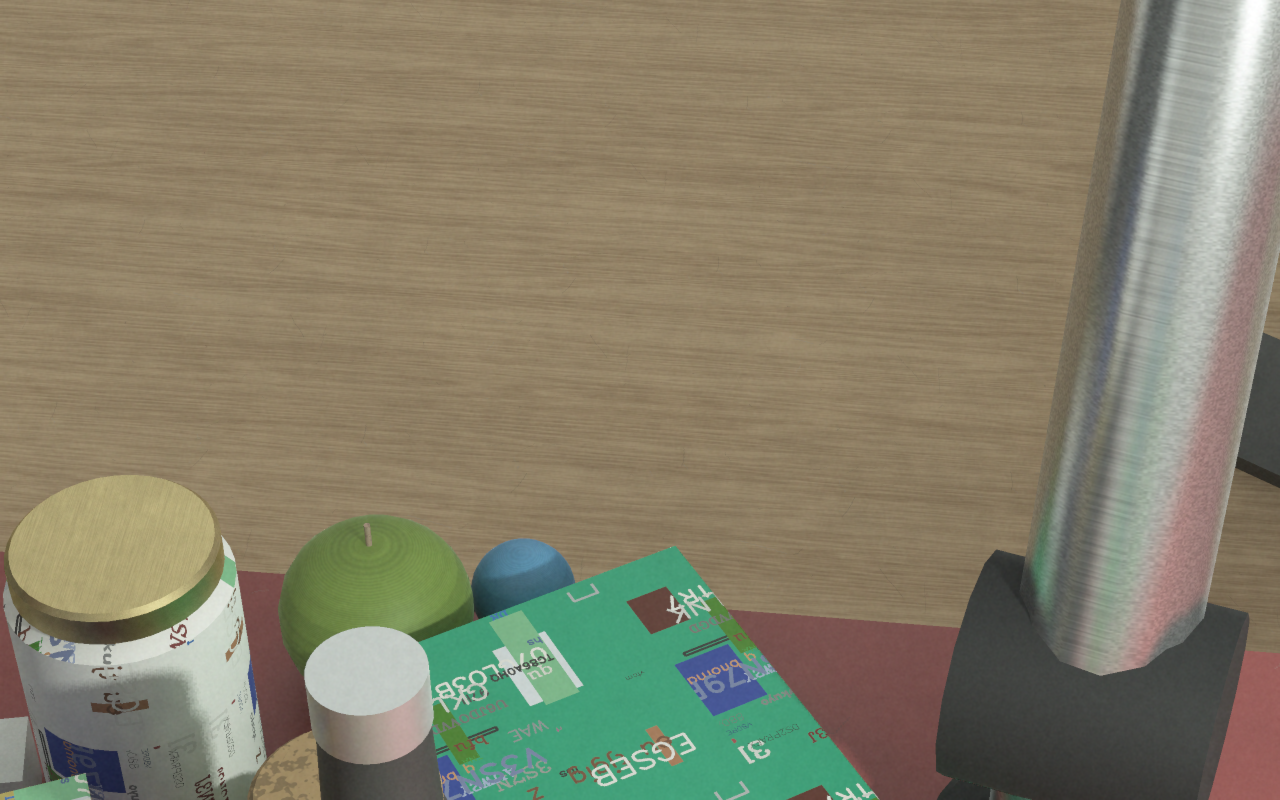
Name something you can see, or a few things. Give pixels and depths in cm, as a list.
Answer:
- jar [134, 642]: 89.0 cm

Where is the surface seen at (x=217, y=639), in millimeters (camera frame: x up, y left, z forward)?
(-85, 151, 911)

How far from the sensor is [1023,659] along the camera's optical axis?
32.89 inches

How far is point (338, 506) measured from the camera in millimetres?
2319

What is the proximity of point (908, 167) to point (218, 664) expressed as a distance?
6.194 ft

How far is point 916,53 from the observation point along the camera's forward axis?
2897mm

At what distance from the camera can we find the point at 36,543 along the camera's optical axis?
0.908 metres

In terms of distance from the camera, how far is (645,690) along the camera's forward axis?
37.11 inches

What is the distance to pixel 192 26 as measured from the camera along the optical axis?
296.8 cm

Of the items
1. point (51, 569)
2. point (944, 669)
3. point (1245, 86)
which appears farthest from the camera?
point (944, 669)

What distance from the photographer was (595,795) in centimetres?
90.3

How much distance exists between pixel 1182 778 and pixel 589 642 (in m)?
0.242

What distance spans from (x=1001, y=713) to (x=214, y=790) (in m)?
0.300

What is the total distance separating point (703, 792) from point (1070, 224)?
1812mm

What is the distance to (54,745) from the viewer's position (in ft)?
3.045

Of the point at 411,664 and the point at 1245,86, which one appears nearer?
the point at 411,664

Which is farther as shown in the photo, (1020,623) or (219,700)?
(219,700)

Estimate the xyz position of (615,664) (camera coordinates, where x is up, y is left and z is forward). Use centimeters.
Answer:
(-9.9, 0.9, 95.3)
